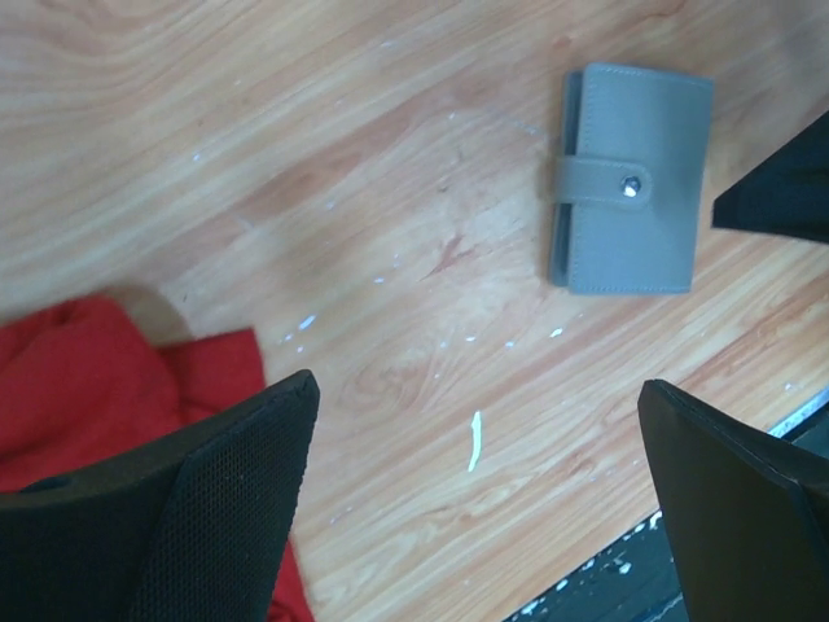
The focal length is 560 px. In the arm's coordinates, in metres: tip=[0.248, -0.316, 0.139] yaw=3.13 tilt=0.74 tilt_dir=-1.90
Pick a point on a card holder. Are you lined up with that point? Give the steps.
Card holder: at (637, 110)
Spot straight below the gripper: (408, 309)
Offset right in the picture ≈ 0.101 m
Offset up in the picture ≈ 0.094 m
Picture right, in the arm's axes = (cos(yaw), sin(yaw)) = (cos(3.13), sin(3.13)) = (-1.000, 0.012)
Picture up, in the arm's axes = (-sin(yaw), cos(yaw)) = (-0.012, -1.000)
Move = offset right · picture right + offset up · picture up = 0.101 · (-1.000, 0.012) + 0.094 · (-0.012, -1.000) = (-0.102, -0.093) m
New position = tip + move = (0.248, -0.316) + (-0.102, -0.093) = (0.146, -0.409) m
Distance to move = √((-0.102)² + (-0.093)²) = 0.138 m
Lined up (within 0.02 m)? 0.138 ≥ 0.02, so no
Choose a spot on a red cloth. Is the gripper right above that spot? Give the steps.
Red cloth: at (88, 394)
Spot straight below the gripper: (408, 309)
Offset right in the picture ≈ -0.129 m
Offset up in the picture ≈ -0.025 m
Picture right, in the arm's axes = (cos(yaw), sin(yaw)) = (cos(3.13), sin(3.13)) = (-1.000, 0.012)
Picture up, in the arm's axes = (-sin(yaw), cos(yaw)) = (-0.012, -1.000)
Move = offset right · picture right + offset up · picture up = -0.129 · (-1.000, 0.012) + (-0.025) · (-0.012, -1.000) = (0.129, 0.023) m
New position = tip + move = (0.248, -0.316) + (0.129, 0.023) = (0.377, -0.293) m
Distance to move = √(0.129² + 0.023²) = 0.131 m
Lined up (within 0.02 m)? 0.131 ≥ 0.02, so no
